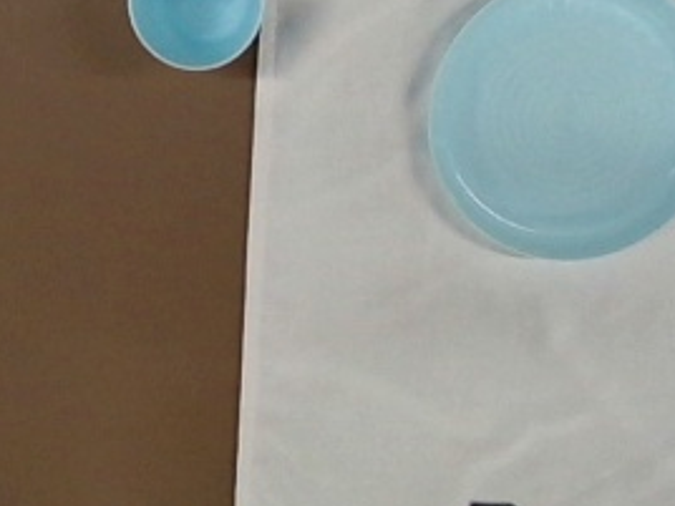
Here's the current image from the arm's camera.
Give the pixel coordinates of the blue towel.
No blue towel visible
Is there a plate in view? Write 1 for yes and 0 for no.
1
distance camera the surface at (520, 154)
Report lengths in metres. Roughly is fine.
0.64 m
